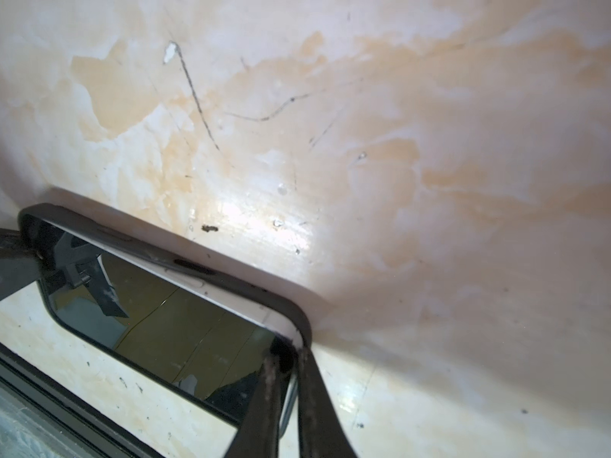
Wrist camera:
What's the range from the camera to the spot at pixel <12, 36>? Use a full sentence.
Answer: The spot at pixel <12, 36> has a depth from the camera of 95 mm.
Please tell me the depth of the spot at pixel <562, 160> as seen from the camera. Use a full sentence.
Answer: The depth of the spot at pixel <562, 160> is 66 mm.
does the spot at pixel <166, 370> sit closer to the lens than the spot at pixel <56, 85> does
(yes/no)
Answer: No.
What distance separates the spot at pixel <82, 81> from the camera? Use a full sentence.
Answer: The range from the camera to the spot at pixel <82, 81> is 94 mm.
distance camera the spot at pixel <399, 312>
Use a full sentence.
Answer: The camera sees the spot at pixel <399, 312> at a depth of 92 mm.
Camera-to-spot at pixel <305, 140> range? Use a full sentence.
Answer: The spot at pixel <305, 140> has a depth from the camera of 80 mm.
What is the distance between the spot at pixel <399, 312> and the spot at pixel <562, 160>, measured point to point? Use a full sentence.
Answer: A straight line from the spot at pixel <399, 312> to the spot at pixel <562, 160> would be 58 mm long.
